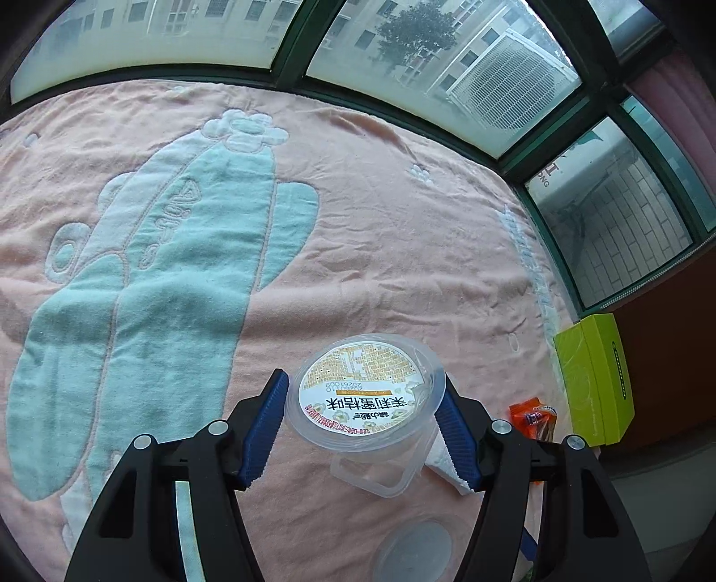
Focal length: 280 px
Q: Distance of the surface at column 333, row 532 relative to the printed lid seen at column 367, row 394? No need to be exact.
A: 5 in.
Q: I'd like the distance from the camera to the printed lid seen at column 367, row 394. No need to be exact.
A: 4 in.
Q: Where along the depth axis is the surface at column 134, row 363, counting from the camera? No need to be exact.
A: 5 in.
